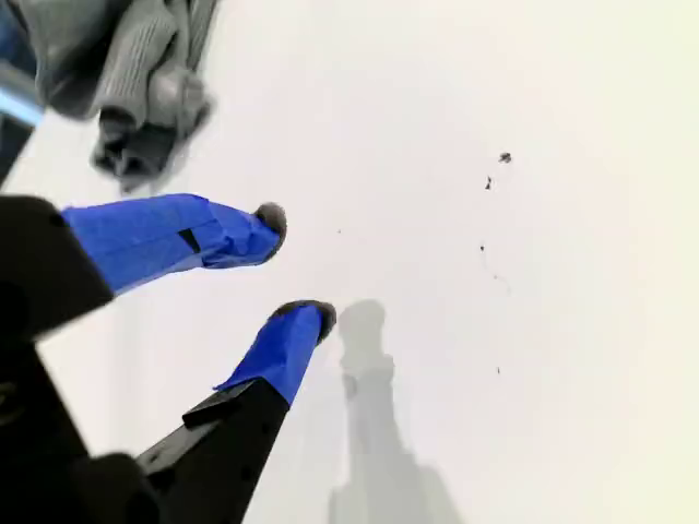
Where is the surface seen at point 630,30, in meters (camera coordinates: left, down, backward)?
(-0.077, -0.064, -0.136)

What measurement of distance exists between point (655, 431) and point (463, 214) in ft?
0.254

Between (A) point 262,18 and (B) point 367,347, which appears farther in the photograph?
(A) point 262,18

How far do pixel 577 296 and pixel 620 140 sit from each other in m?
0.043

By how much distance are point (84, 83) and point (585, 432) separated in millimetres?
298

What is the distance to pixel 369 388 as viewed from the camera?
0.157 m

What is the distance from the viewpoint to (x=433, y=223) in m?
0.162

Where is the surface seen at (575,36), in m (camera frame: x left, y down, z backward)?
(-0.066, -0.067, -0.147)

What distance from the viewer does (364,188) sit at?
18.8cm

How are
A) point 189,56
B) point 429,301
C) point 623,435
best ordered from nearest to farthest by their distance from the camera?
1. point 623,435
2. point 429,301
3. point 189,56

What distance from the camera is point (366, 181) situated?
188 millimetres

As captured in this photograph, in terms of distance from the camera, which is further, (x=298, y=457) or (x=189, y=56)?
(x=189, y=56)

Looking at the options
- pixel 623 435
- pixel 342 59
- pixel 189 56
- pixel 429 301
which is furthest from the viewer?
pixel 189 56

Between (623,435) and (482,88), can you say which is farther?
(482,88)

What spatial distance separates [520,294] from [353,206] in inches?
3.04

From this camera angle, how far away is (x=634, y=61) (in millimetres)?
133

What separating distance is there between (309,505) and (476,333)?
0.078 m

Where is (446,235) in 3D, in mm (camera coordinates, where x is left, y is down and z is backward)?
(-30, -8, -157)

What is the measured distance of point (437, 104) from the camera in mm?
176

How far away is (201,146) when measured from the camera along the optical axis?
276 mm

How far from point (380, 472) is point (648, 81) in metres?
0.130

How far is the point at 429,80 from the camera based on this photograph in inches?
7.11

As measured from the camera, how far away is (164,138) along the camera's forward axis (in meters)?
0.289
